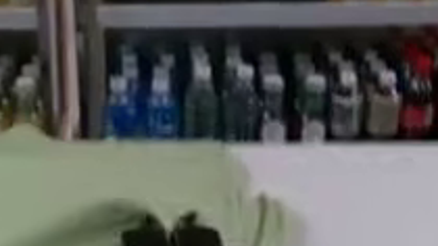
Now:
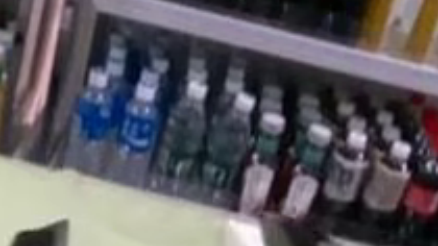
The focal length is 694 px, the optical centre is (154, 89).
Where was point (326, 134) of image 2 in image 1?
[321, 81]
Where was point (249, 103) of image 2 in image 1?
[249, 72]
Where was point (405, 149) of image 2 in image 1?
[390, 76]
